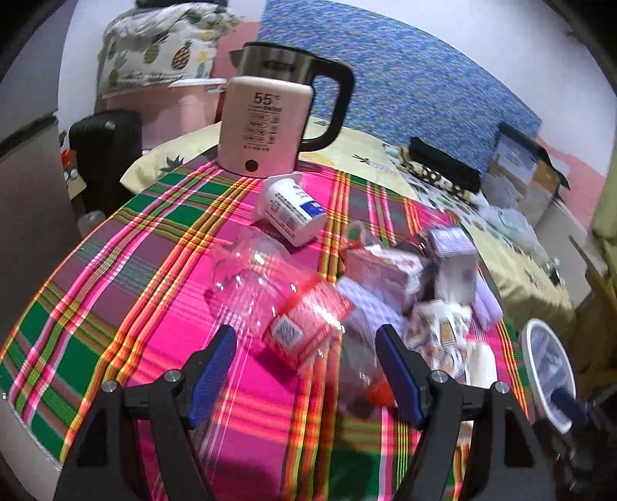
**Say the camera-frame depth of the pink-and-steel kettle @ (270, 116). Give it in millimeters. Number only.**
282

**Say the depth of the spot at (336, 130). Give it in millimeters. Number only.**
352

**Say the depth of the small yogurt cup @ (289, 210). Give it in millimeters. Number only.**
225

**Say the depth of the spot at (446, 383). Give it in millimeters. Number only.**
64

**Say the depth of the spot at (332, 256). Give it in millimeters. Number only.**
257

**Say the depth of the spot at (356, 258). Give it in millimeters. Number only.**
209

